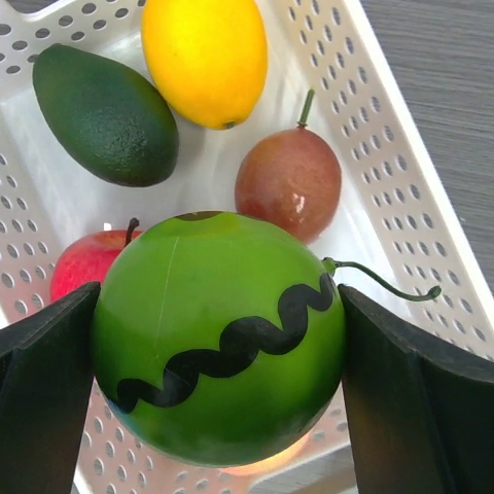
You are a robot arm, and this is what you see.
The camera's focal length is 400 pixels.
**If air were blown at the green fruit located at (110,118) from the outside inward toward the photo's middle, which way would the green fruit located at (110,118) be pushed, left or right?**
right

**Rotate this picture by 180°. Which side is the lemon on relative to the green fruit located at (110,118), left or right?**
left

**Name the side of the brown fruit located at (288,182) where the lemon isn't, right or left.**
right

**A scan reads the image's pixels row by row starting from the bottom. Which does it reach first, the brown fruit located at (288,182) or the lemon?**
the brown fruit

